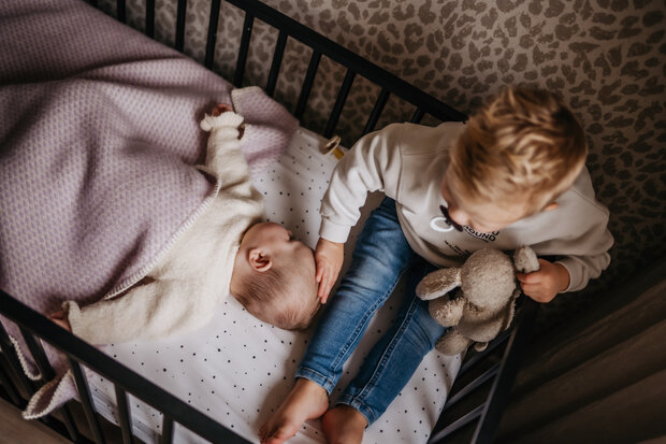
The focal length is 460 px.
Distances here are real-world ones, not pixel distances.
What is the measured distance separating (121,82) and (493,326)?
99cm

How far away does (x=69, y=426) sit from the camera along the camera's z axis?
3.06ft

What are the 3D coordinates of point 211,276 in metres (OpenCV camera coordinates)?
(-0.25, 0.11, 0.95)

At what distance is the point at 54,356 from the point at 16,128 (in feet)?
1.53

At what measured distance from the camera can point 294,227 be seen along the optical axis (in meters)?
1.14

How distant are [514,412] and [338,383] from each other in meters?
0.50

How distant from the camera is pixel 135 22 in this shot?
1.37 m

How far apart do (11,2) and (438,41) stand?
3.40ft

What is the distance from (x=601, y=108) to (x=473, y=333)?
22.3 inches

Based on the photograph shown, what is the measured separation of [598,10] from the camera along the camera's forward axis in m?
0.89

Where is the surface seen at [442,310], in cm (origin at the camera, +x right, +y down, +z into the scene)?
(21, 17, 88)

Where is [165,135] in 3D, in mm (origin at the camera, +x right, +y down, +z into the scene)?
(-407, -210, 1111)

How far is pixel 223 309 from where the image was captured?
100 cm

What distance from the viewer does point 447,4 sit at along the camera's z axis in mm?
1007

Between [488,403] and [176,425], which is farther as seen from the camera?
[176,425]

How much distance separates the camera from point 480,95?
1.08 meters

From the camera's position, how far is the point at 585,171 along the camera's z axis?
33.7 inches

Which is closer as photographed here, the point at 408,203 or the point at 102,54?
the point at 408,203

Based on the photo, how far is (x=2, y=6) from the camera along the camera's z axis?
3.63ft

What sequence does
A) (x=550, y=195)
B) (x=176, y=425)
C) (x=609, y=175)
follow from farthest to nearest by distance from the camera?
1. (x=609, y=175)
2. (x=176, y=425)
3. (x=550, y=195)

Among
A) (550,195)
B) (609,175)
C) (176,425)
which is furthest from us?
(609,175)

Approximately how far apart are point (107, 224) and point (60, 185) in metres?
0.11

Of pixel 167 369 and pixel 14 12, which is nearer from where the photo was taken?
pixel 167 369
